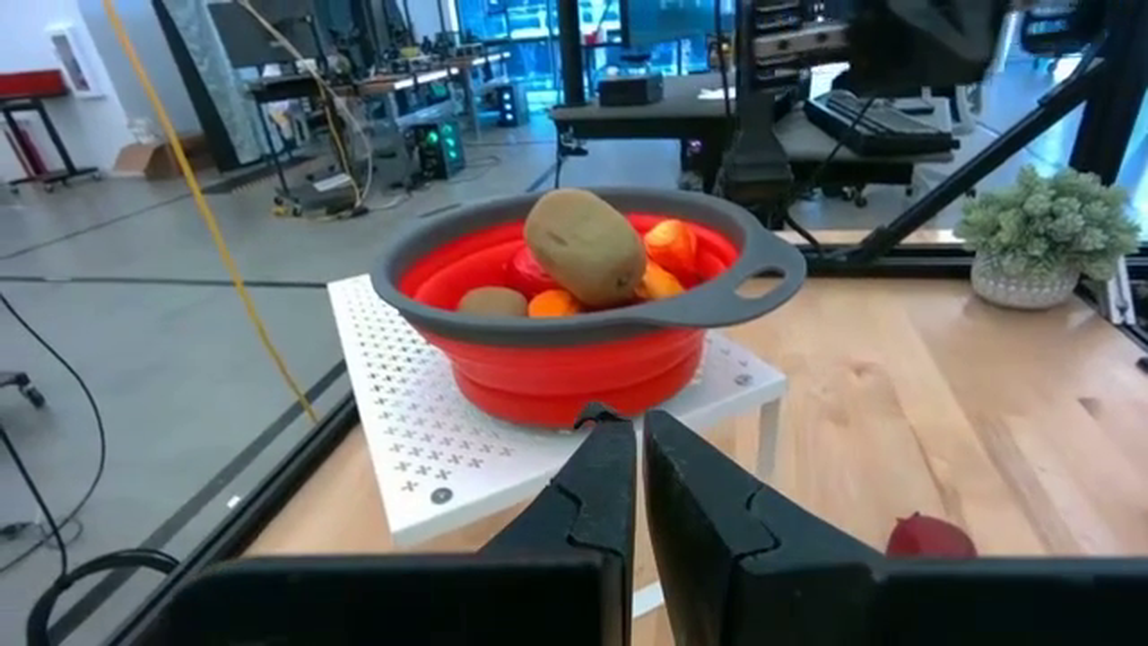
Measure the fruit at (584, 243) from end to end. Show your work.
True size ≈ 6.8 cm
Endpoints: (541, 200), (634, 292)
Size in the image = √((634 - 541)² + (292 - 200)²) = 131 px
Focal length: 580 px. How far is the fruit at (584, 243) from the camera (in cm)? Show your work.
Depth = focal length · true size / size in the image = 580 · 6.8 / 131 = 30.1 cm
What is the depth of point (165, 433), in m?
2.04
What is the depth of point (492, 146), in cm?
563.7
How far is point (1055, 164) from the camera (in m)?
0.64
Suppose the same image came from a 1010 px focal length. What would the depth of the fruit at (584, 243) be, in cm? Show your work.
Depth = focal length · true size / size in the image = 1010 · 6.8 / 131 = 52.4 cm
